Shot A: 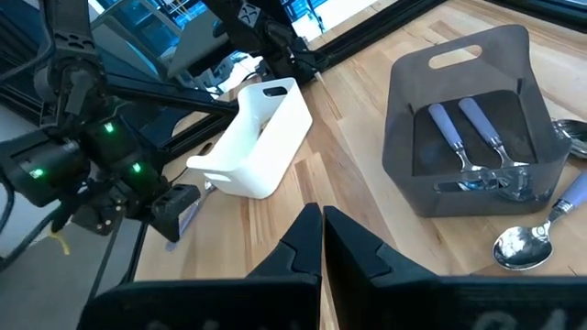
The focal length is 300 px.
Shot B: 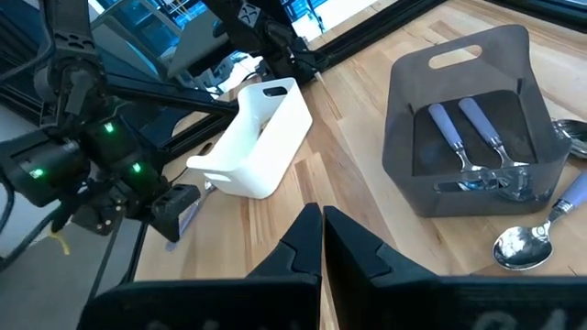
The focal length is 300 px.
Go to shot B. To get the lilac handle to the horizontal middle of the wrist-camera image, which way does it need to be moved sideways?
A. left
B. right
A.
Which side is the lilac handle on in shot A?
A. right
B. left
A.
